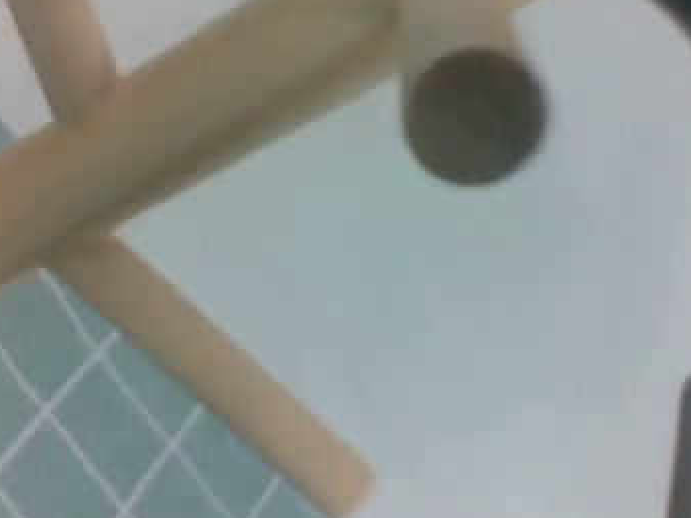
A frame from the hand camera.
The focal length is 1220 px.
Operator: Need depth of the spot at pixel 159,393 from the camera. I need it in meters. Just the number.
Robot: 0.542
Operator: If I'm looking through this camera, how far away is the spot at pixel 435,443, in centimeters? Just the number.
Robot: 54.8
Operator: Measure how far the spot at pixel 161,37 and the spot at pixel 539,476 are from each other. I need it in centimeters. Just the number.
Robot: 24.9
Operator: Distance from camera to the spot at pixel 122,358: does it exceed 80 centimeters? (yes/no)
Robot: No.
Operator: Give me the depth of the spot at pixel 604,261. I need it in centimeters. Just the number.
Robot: 47.9
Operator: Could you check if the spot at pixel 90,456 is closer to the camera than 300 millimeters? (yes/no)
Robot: No.
